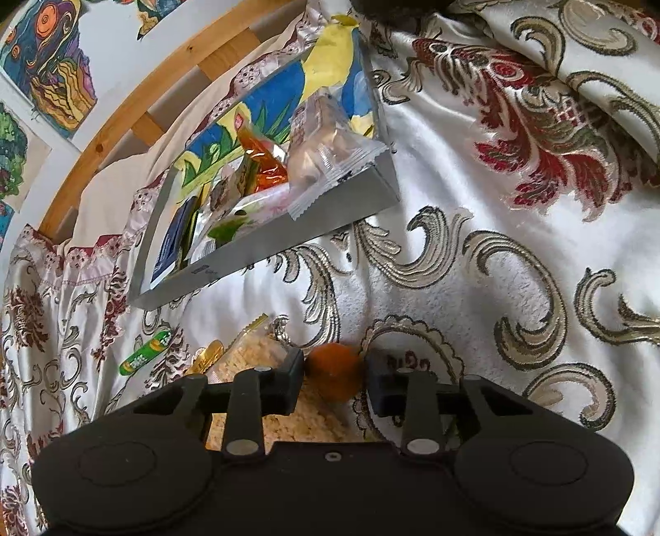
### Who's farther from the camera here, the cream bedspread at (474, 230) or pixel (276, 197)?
pixel (276, 197)

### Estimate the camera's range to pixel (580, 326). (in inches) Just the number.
4.1

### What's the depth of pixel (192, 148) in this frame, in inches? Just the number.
16.1

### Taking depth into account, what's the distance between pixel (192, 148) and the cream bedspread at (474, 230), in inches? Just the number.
16.9

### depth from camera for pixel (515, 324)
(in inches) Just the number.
5.0

